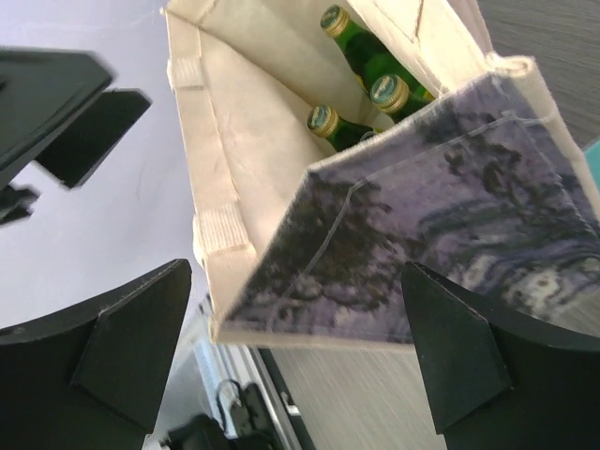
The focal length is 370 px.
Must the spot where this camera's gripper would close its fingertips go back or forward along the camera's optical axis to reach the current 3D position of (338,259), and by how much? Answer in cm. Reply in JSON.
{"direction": "forward", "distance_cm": 2.1}

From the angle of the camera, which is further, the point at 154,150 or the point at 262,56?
the point at 154,150

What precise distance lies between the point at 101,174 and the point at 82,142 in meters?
0.291

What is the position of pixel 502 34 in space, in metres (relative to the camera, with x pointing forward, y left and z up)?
(0.427, -0.236, 0.224)

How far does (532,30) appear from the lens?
15.81 inches

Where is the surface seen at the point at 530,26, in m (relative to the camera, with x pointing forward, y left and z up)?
(0.405, -0.255, 0.221)

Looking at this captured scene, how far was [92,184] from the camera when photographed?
0.493 m

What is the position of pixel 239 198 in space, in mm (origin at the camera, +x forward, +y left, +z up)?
(235, 40, 17)

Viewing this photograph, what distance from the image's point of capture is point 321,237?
6.13 inches

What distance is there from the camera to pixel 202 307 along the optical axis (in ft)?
2.366

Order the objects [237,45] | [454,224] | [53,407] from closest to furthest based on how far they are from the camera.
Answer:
[53,407]
[454,224]
[237,45]

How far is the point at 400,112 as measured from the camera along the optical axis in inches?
11.60

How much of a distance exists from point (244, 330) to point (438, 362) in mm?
82

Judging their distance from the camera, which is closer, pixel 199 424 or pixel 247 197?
pixel 247 197

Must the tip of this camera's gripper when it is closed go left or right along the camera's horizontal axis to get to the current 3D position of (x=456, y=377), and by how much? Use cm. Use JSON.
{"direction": "right", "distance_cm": 4.4}

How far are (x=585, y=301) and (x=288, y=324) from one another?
0.280m

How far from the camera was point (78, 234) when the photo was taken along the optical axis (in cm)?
52.7

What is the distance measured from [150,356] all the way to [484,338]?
9.3cm

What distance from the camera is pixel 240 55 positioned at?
370 millimetres

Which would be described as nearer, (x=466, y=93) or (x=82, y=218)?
(x=466, y=93)

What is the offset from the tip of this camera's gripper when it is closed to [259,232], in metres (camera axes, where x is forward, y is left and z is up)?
(0.064, 0.022, 0.014)

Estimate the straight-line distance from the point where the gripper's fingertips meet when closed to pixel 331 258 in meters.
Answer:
0.024

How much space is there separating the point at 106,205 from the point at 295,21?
0.359 metres

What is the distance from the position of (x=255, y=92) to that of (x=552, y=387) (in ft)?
1.056

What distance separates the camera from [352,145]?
0.353 metres

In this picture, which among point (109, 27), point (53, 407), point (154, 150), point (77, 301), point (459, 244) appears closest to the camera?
point (53, 407)

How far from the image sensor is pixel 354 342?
0.208 meters
